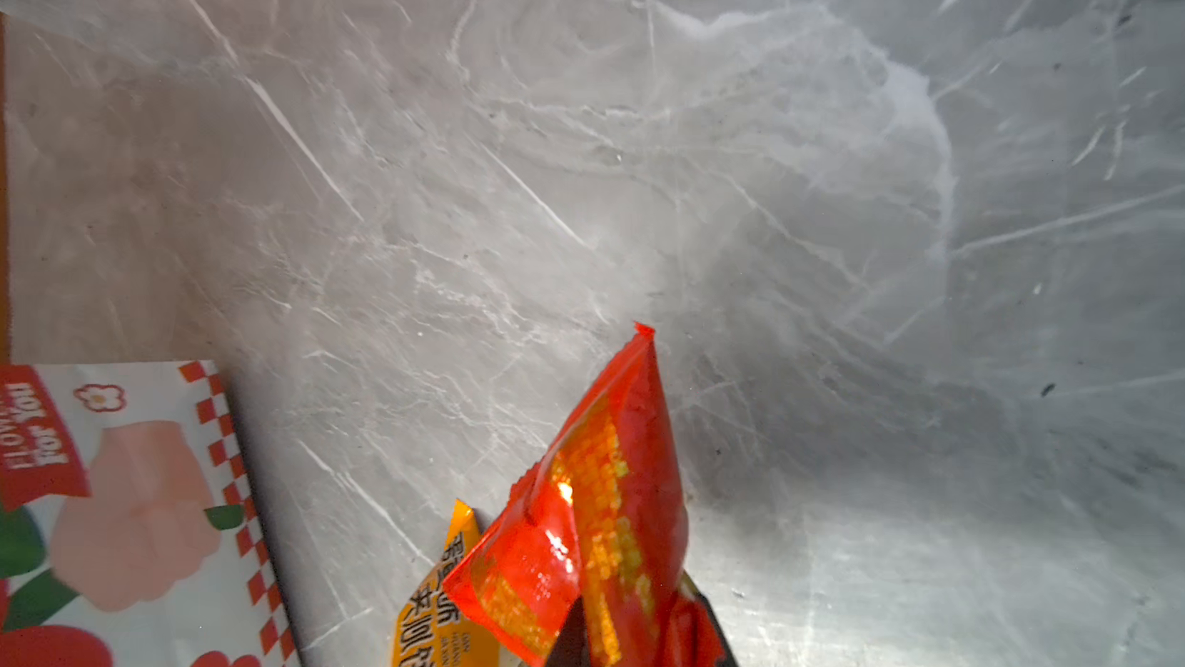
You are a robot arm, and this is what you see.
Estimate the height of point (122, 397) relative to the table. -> It's 5.7cm up.
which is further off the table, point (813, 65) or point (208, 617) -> Point (208, 617) is higher.
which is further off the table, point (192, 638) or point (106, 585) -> It's point (106, 585).
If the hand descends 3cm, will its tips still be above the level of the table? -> Yes.
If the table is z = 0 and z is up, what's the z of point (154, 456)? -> It's 5.0cm up.
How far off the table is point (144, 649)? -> Its height is 6.5cm.
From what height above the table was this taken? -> It's 15.2cm up.
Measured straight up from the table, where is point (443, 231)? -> It's 0.0cm up.
